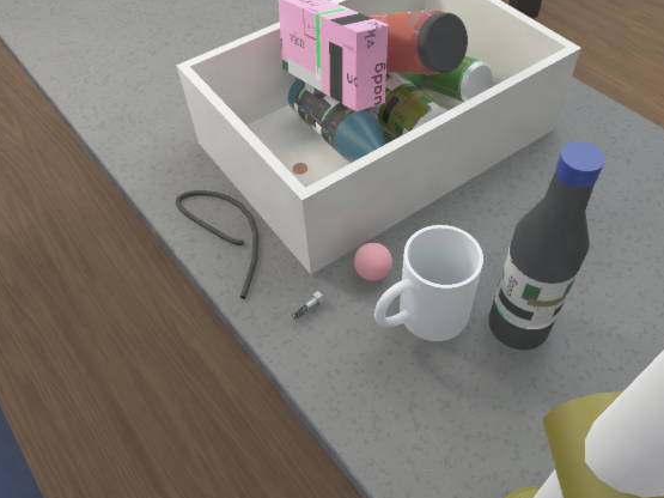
Q: Which one is farther, camera-wise: pixel <241, 295> or the bottle at <546, 251>?
A: pixel <241, 295>
Q: How far are the mug at <431, 301> and the bottle at <546, 251> from each other?
A: 5 inches
Q: Pixel <438, 304> is less than 9 inches from camera, true? Write 1 for yes and 0 for no.
A: 0
Q: From where the camera is, is the mug at <431, 301> the more distant one compared to pixel <658, 442>? Write 1 for yes and 0 for no.
A: 1
Q: Quick one: depth of pixel <397, 176>?
A: 25 inches
Q: How far into the scene is pixel <164, 374>, counting from the camera?
A: 50 inches
Q: How far does the camera sit from pixel <182, 328>?
A: 53 inches
Q: How far from the camera would you say pixel <182, 427> is?
A: 47 inches
